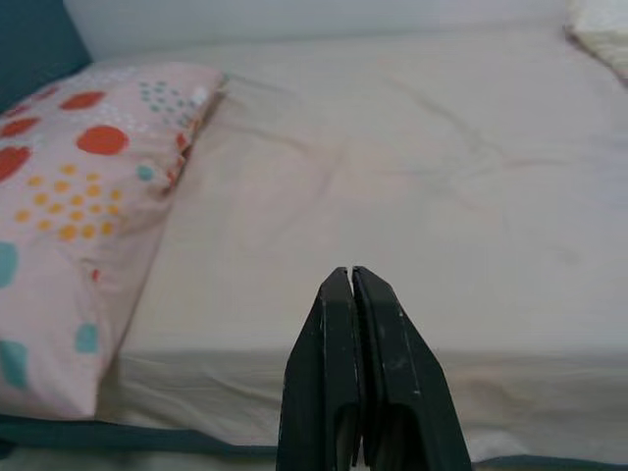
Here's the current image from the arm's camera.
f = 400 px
I'd like the distance from the camera to pixel (166,396). Report lengths in m. Answer in JSON. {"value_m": 0.454}
depth check: pixel (334,235) vs pixel (62,228), which is farther
Answer in JSON. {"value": "pixel (334,235)"}
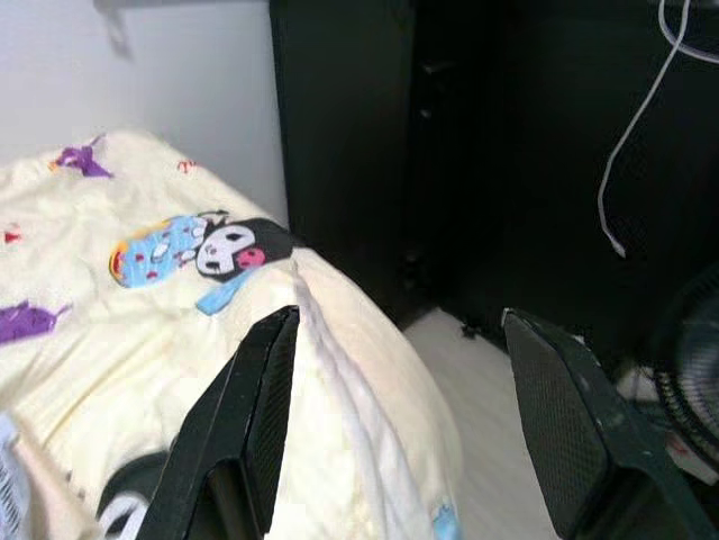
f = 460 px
I'd like the distance from the camera to pixel (76,485). Report lengths in m. Answer in JSON. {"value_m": 0.352}
depth check: pixel (335,28) vs pixel (664,27), which is farther
Answer in JSON. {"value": "pixel (335,28)"}
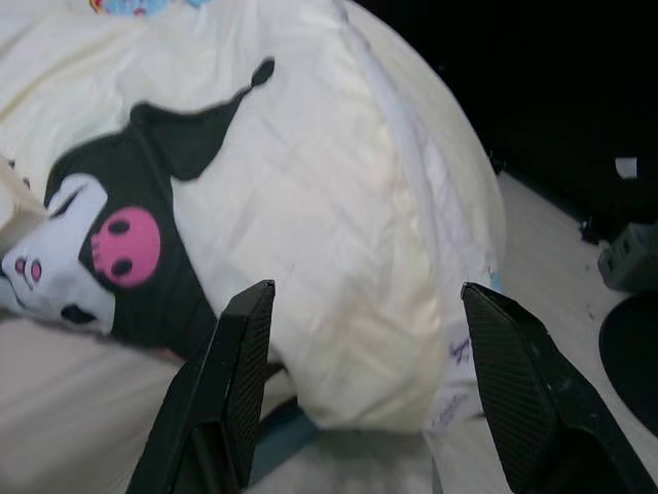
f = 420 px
I'd like the distance from the camera to pixel (436,220). Report lengths in m. Answer in JSON. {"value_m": 0.221}
depth check: pixel (479,265) vs pixel (479,334), which is farther
Answer in JSON. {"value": "pixel (479,265)"}
